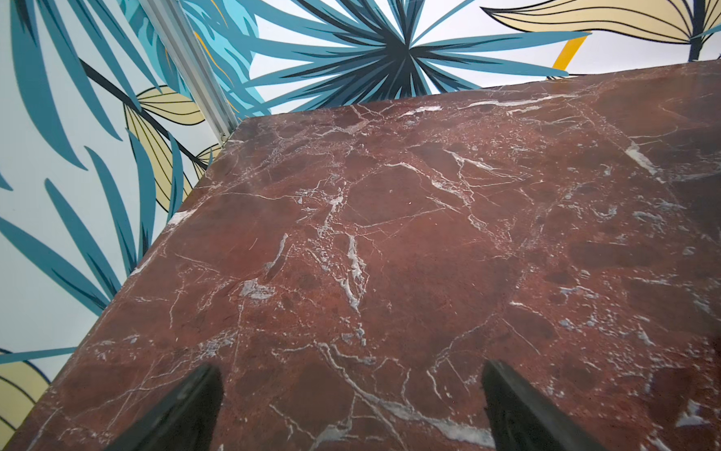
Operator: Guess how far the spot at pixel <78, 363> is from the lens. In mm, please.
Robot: 209
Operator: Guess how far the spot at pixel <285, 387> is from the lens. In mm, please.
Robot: 175
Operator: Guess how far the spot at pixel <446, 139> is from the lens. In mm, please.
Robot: 312
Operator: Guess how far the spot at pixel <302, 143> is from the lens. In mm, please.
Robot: 360
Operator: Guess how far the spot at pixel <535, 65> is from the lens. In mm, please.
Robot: 374
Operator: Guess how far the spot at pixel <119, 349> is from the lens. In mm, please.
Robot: 211
